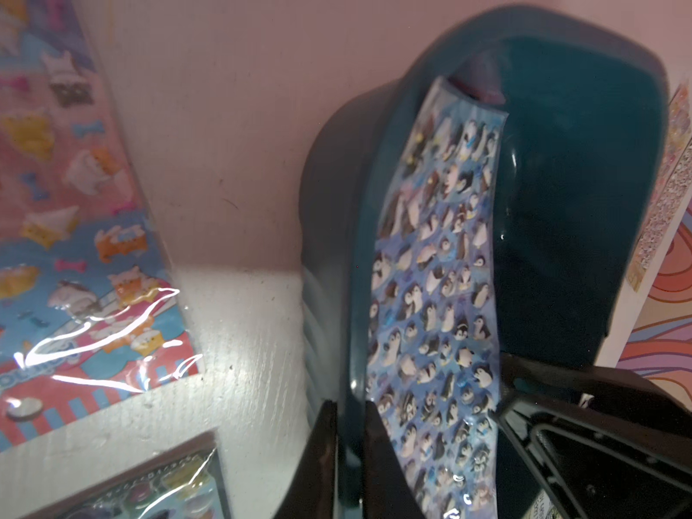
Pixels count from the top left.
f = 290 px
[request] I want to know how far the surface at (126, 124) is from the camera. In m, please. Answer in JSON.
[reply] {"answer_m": 0.083}
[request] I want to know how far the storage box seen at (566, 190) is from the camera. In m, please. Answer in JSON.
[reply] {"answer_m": 0.143}
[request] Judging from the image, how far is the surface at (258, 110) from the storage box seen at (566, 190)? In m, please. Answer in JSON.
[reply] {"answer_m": 0.147}
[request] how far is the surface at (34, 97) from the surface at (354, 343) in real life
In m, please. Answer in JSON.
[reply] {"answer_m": 0.099}
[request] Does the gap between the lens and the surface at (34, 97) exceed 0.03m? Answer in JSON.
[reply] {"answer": true}
